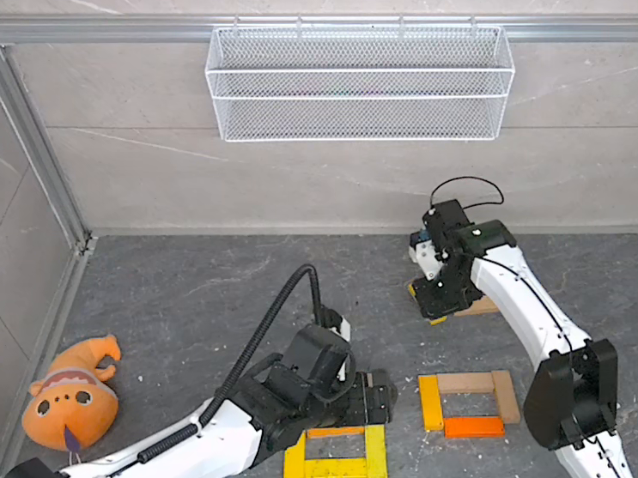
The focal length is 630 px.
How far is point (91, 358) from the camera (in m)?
1.01
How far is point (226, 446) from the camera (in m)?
0.56
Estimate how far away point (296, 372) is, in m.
0.66
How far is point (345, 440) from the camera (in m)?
0.95
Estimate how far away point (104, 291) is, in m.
1.15
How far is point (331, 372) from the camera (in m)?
0.68
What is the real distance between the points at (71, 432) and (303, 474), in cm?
33.0
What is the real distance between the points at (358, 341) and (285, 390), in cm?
41.0
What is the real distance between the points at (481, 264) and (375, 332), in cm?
32.0
